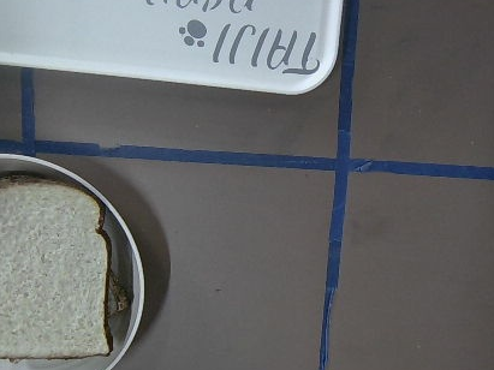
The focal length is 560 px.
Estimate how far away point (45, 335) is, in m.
0.421
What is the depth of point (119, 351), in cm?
44.6
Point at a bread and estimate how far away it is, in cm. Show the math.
Pixel: (34, 249)
Opposite edges: (25, 176), (29, 356)
Span in pixels = sqrt((29 - 25)^2 + (356 - 176)^2) = 180 px
True span: about 13.6 cm
Distance from the camera = focal length * true span / span in pixels = 560 * 13.6 / 180 = 42.3 cm
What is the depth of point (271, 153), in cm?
43.8
